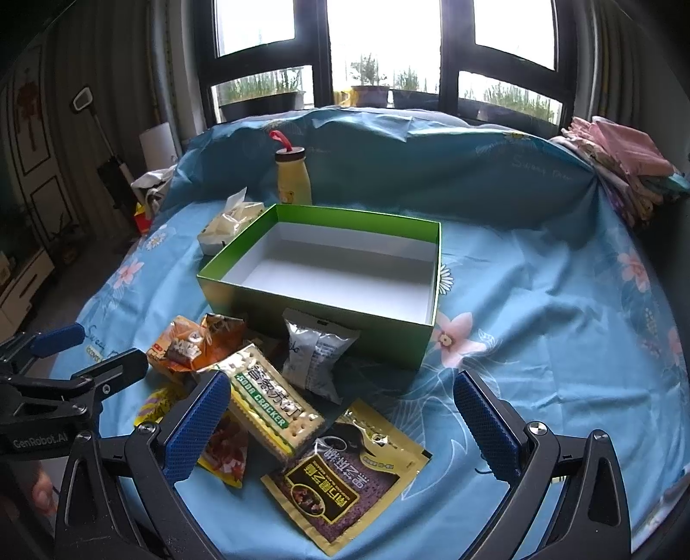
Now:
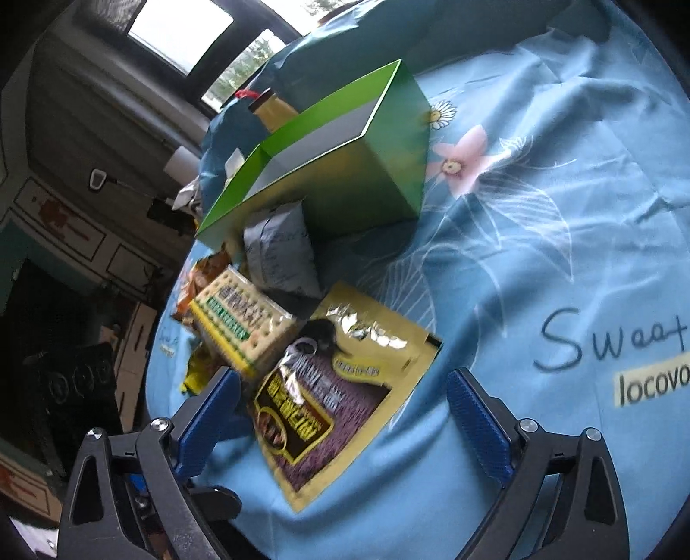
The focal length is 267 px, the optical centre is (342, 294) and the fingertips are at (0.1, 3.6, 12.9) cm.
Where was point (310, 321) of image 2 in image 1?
[337, 423]
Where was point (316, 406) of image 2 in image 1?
[345, 484]
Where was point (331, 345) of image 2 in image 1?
[359, 446]
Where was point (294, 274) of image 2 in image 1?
[325, 383]
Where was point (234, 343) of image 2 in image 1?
[274, 428]
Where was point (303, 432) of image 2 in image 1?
[339, 501]
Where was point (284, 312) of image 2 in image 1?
[314, 410]
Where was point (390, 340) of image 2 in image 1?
[399, 449]
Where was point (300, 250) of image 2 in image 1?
[333, 365]
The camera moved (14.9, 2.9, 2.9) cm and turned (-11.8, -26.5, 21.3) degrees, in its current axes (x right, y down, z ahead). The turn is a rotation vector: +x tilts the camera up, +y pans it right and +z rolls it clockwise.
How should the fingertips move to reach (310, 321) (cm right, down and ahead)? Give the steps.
Match in image 1: (337, 423)
Lens distortion: small
With the camera's turn undone = (337, 423) rotated by (11.8, 26.5, -21.3) degrees = (504, 343)
Shift in x = 504 - 310 = 194 px
Pixels from centre = 504 - 342 = 162 px
Depth = (focal length · move right - pixels from centre · move ahead) / shift = (267 · 14.9 - 162 · 2.9) / 194 = (3978.3 - 469.8) / 194 = 3508.5 / 194 = 18.1 cm
Right of the camera = (x - centre x) · depth / focal length = (310 - 342) · 18.1 / 267 = -2.2 cm
Down from the camera = (y - centre y) · depth / focal length = (321 - 294) · 18.1 / 267 = 1.8 cm
From the fingertips = (right, down, depth) - fingertips = (-2.2, 1.8, 18.1) - (0.1, 3.6, 12.9) = (-2.3, -1.8, 5.2) cm
Would closing now pinch that exact spot? no
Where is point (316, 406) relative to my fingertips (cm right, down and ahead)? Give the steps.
Match in image 1: (345, 484)
Lens distortion: too large to triangulate
Estimated depth ≈ 14.1 cm
Right of the camera ≈ -1.5 cm
Down from the camera ≈ 6.3 cm
From the fingertips = (right, down, depth) - fingertips = (-1.5, 6.3, 14.1) - (0.1, 3.6, 12.9) = (-1.6, 2.7, 1.2) cm
Would closing now pinch that exact spot? no
